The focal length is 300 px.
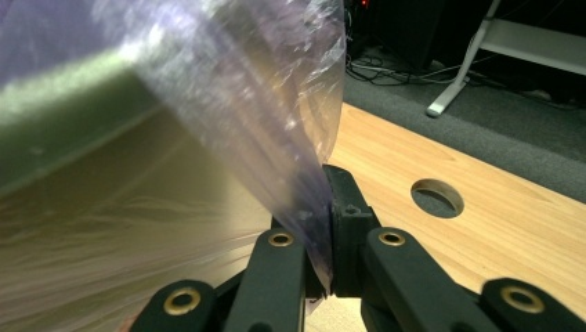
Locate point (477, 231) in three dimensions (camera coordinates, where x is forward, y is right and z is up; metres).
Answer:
(0.264, 0.165, -0.057)

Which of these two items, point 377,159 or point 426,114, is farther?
point 426,114

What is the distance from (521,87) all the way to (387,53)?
0.791 meters

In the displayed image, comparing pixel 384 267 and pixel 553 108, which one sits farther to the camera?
pixel 553 108

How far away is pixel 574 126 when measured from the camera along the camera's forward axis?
148.2cm

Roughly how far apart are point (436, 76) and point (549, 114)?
594mm

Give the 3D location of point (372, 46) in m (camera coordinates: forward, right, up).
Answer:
(2.031, 0.549, 0.820)

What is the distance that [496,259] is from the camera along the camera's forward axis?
245 mm

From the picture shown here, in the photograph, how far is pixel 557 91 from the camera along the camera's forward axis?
1608mm

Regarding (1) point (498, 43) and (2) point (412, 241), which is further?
(1) point (498, 43)

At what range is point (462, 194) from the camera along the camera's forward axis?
0.296 metres

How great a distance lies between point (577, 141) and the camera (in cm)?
140.1

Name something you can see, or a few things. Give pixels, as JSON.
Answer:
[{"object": "bin", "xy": [83, 208]}]

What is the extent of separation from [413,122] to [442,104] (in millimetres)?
219

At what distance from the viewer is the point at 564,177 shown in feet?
4.034

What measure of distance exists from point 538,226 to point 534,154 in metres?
1.368

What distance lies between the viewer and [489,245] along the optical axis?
0.255m

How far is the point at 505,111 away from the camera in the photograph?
1.564 meters
